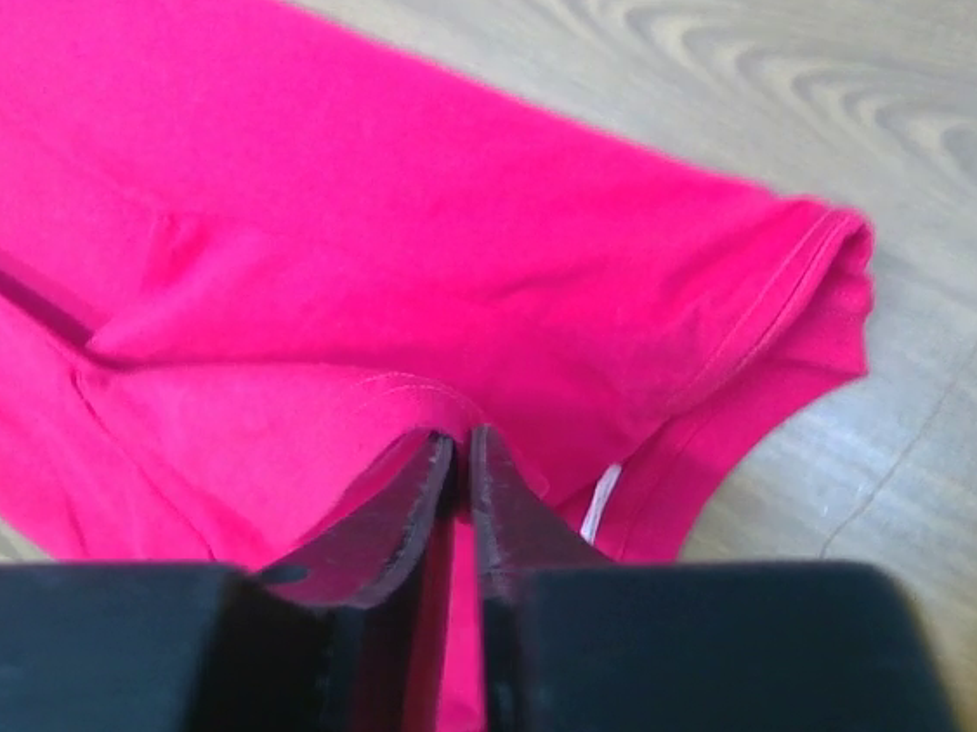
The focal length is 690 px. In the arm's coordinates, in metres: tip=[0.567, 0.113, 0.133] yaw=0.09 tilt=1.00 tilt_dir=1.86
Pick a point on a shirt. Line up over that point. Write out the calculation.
Shirt: at (361, 229)
Where the gripper would land: (544, 434)
Offset right in the picture ~ -0.067 m
Offset up in the picture ~ 0.075 m
Picture right, in the arm's axes = (cos(yaw), sin(yaw)) = (cos(0.09), sin(0.09)) = (0.996, 0.090)
Picture up, in the arm's axes = (-sin(yaw), cos(yaw)) = (-0.090, 0.996)
Move = offset right * picture right + offset up * picture up = -0.067 * (0.996, 0.090) + 0.075 * (-0.090, 0.996) = (-0.073, 0.069) m
New position = tip + move = (0.567, 0.113) + (-0.073, 0.069) = (0.494, 0.182) m
Length of the move = sqrt((-0.073)**2 + 0.069**2) = 0.100 m
Lined up before moving (within 0.02 m)? 0.100 >= 0.02, so no
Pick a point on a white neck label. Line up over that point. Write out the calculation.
White neck label: at (599, 503)
Where the gripper would land: (544, 434)
Offset right in the picture ~ 0.017 m
Offset up in the picture ~ -0.023 m
Picture right, in the arm's axes = (cos(yaw), sin(yaw)) = (cos(0.09), sin(0.09)) = (0.996, 0.090)
Picture up, in the arm's axes = (-sin(yaw), cos(yaw)) = (-0.090, 0.996)
Move = offset right * picture right + offset up * picture up = 0.017 * (0.996, 0.090) + (-0.023) * (-0.090, 0.996) = (0.019, -0.021) m
New position = tip + move = (0.567, 0.113) + (0.019, -0.021) = (0.586, 0.092) m
Length of the move = sqrt(0.019**2 + (-0.021)**2) = 0.028 m
Lined up before moving (within 0.02 m)? 0.028 >= 0.02, so no
